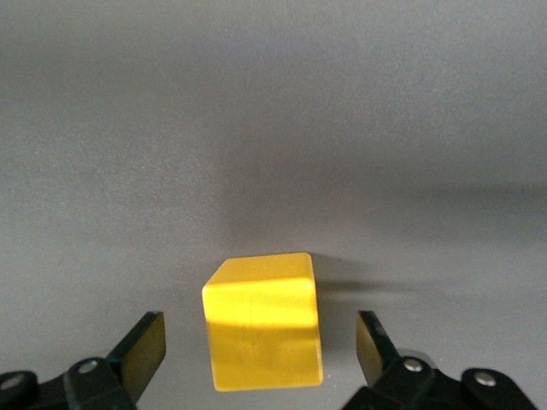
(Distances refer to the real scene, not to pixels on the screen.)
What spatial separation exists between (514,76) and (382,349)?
0.529 ft

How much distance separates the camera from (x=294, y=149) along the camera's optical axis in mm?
184

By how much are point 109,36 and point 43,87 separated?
0.049 meters

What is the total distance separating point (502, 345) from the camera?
7.40 inches

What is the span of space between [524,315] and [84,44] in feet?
0.960

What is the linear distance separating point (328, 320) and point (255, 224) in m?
0.071

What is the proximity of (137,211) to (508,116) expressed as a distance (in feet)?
0.699

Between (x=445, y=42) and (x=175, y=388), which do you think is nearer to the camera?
(x=445, y=42)

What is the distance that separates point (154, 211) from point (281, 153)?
81 millimetres

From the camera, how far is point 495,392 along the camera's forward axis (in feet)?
0.295

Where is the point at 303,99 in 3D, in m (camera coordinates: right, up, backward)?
(0.015, 0.059, -0.182)

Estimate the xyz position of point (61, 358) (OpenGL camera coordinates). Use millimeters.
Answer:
(-132, -94, -203)

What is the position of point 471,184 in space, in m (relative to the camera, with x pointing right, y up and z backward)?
(0.108, 0.012, -0.181)

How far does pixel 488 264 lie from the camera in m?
0.184

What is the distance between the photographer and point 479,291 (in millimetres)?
186

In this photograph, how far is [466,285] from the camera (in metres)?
0.186

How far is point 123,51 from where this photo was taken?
0.604ft

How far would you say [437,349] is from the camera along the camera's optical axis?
0.190 metres

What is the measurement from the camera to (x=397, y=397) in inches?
3.52
